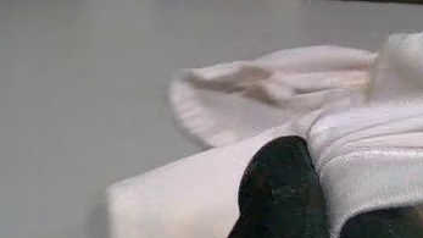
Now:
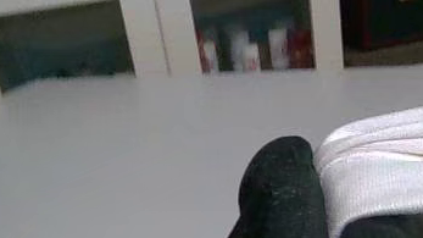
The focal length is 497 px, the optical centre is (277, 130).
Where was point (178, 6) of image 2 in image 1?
out of view
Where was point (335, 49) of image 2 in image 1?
out of view
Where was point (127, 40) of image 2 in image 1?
out of view
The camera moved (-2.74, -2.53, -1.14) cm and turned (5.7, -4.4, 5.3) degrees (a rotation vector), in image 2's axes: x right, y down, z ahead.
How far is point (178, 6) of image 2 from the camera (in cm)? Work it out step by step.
Same point in image 1: out of view, so can't triangulate
Estimated depth: about 91.3 cm
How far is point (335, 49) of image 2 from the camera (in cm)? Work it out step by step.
Same point in image 1: out of view, so can't triangulate
Estimated depth: about 101.9 cm
